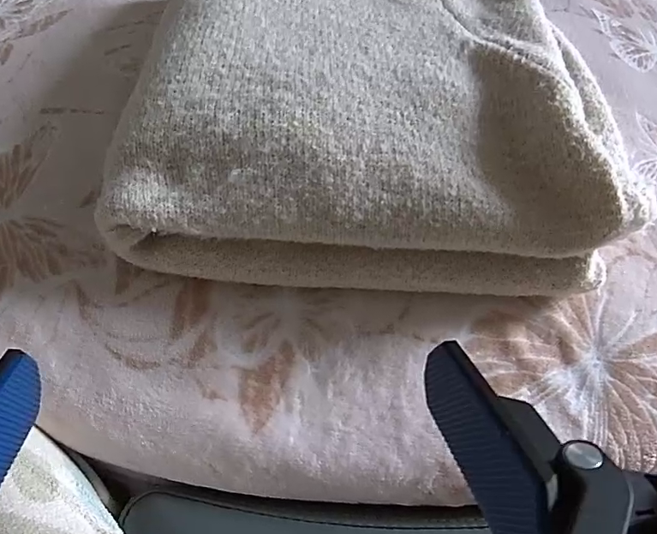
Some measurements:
What distance is the beige knit sweater @ (361, 123) from the camera at in m? Answer in JSON.
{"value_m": 0.206}
What distance is the spot at pixel (122, 37) from the camera at in m? Answer in JSON.
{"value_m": 0.335}
What distance is the spot at pixel (597, 323) from the camera at in m? Answer in JSON.
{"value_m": 0.234}
What distance is the spot at pixel (86, 496) from the camera at in m? Answer in JSON.
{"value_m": 0.188}
What distance is the spot at pixel (184, 302) from the camera at in m? Answer in JSON.
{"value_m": 0.228}
